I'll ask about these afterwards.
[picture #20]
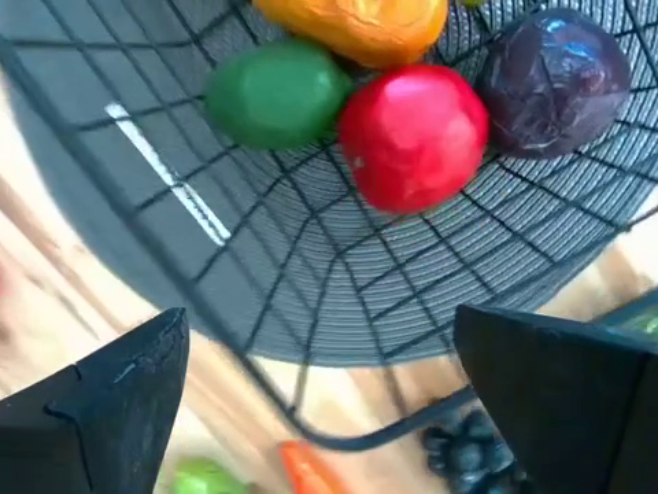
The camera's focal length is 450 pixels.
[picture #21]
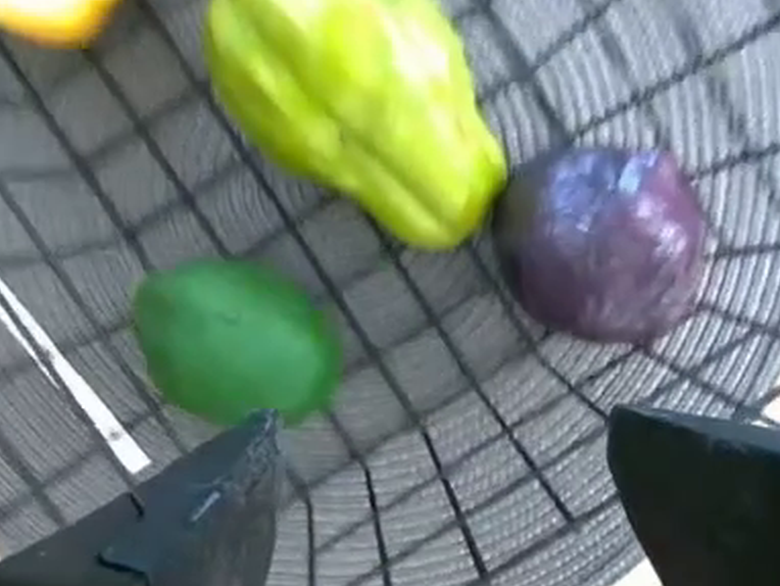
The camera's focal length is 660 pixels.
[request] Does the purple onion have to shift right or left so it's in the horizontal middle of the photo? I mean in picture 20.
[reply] left
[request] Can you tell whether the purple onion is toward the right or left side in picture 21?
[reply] right
